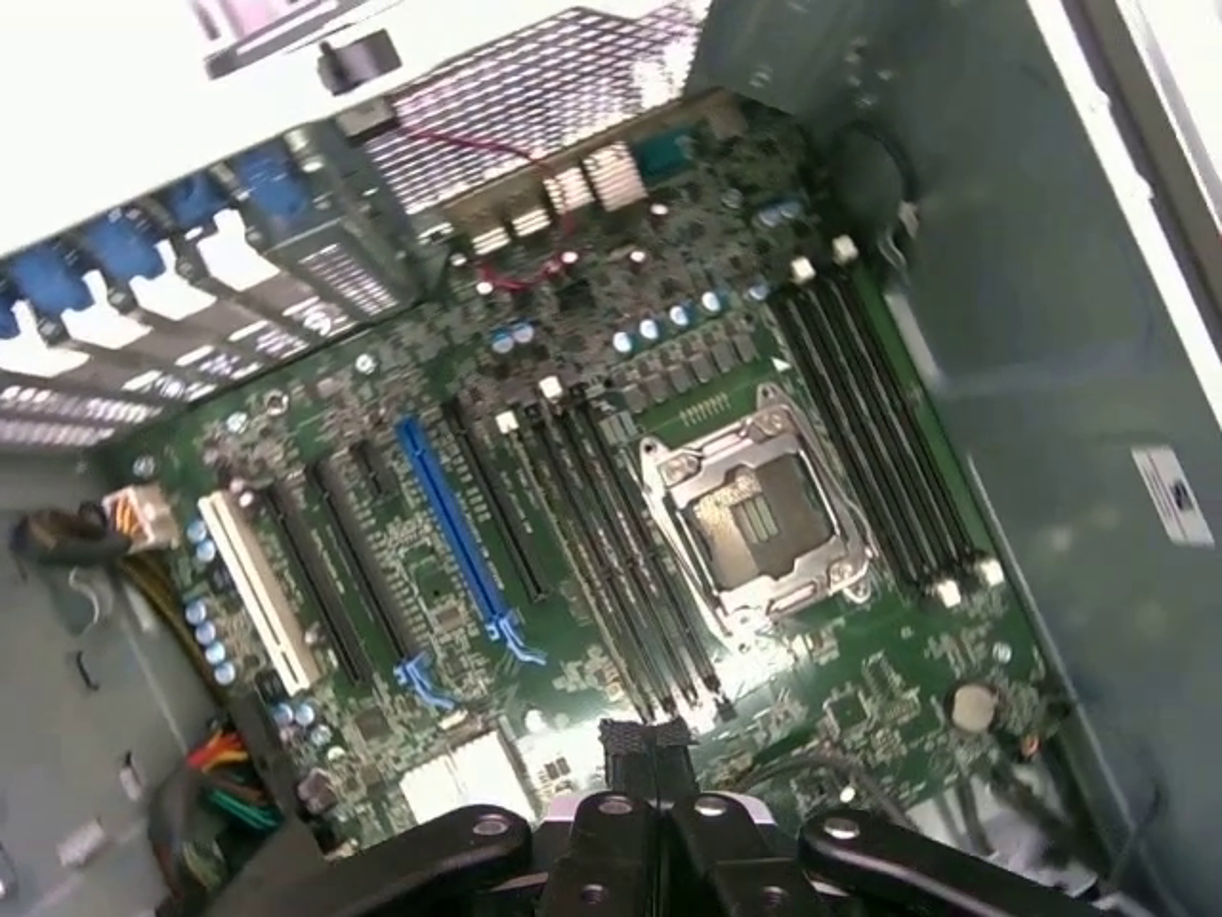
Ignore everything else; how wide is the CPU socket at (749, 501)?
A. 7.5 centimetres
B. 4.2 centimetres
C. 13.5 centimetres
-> A. 7.5 centimetres
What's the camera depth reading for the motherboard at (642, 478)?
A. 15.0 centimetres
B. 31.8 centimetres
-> B. 31.8 centimetres
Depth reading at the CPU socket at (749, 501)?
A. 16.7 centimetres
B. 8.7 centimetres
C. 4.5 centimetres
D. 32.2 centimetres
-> D. 32.2 centimetres
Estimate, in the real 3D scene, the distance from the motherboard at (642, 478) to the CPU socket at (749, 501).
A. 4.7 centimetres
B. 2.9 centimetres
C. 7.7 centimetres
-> A. 4.7 centimetres
